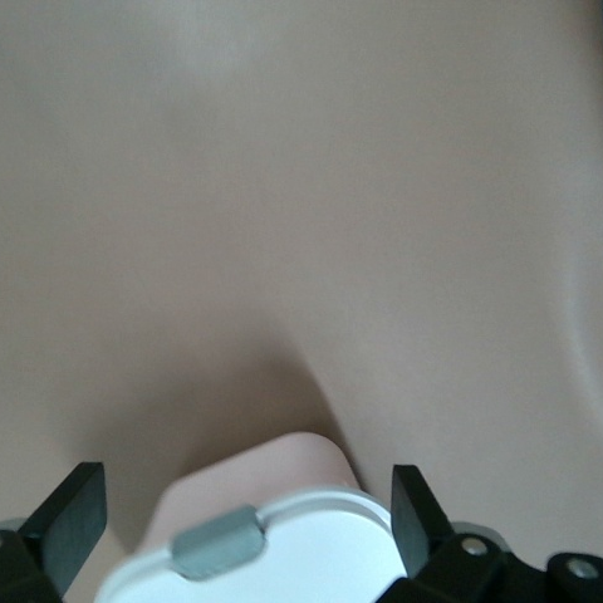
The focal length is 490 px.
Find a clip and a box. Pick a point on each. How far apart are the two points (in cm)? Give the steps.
Clip: at (215, 544), depth ≈ 32.3 cm
Box: at (307, 558), depth ≈ 33.1 cm
Offset in the image plane ≈ 6.3 cm
Depth offset = 33.1 - 32.3 = 0.8 cm
Straight-line distance = sqrt(offset in the image plane^2 + depth offset^2) = sqrt(6.3^2 + 0.8^2) = 6.4 cm
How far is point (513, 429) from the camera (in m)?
0.490
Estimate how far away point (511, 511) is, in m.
0.514
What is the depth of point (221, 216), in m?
0.425
